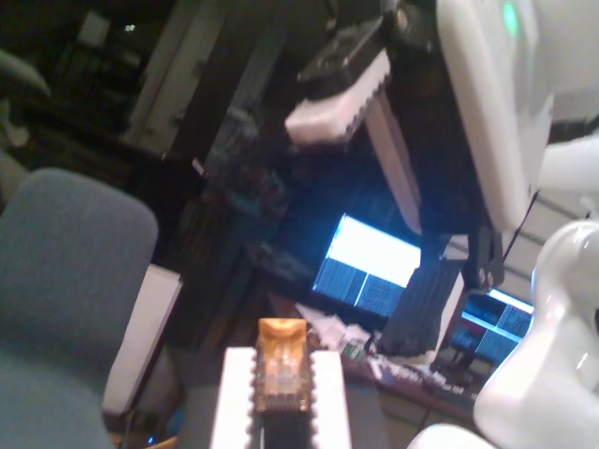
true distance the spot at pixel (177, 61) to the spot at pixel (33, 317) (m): 1.8
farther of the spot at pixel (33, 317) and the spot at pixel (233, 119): spot at pixel (233, 119)
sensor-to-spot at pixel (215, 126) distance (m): 2.9
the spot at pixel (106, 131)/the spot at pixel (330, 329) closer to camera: spot at pixel (330, 329)
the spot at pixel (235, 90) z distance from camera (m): 2.9
